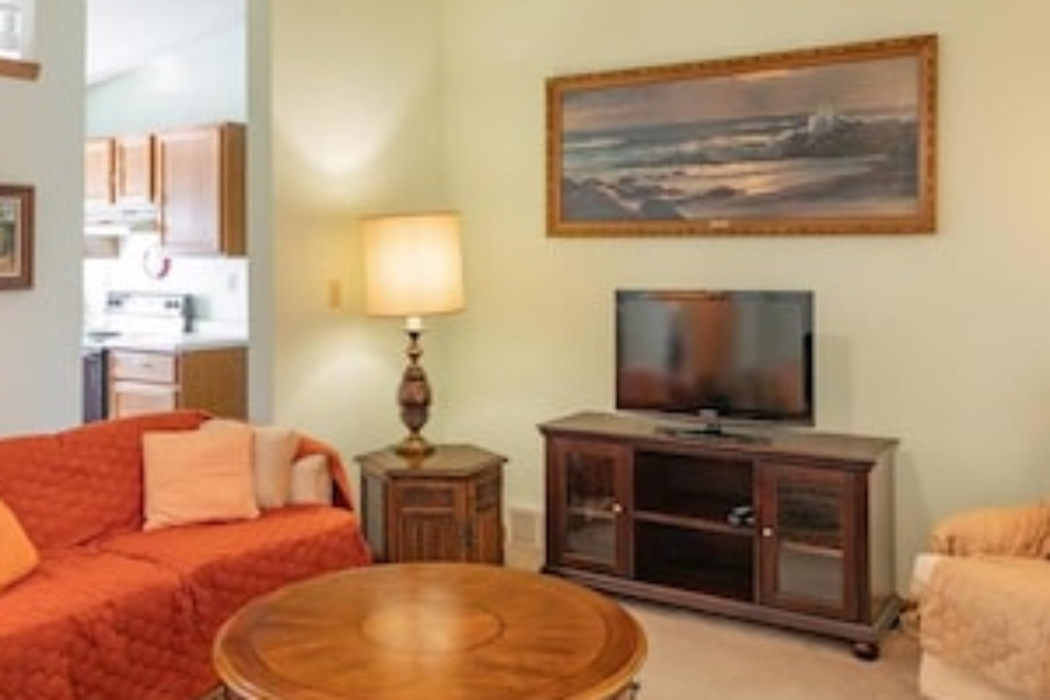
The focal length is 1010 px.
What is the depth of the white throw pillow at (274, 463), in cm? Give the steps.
Endpoints: (274, 426), (274, 510)
Physical size ≈ 30.0 cm
Size in the image = 510 - 426 = 84 px
Depth = focal length * physical size / size in the image = 1010 * 30.0 / 84 = 360.7 cm
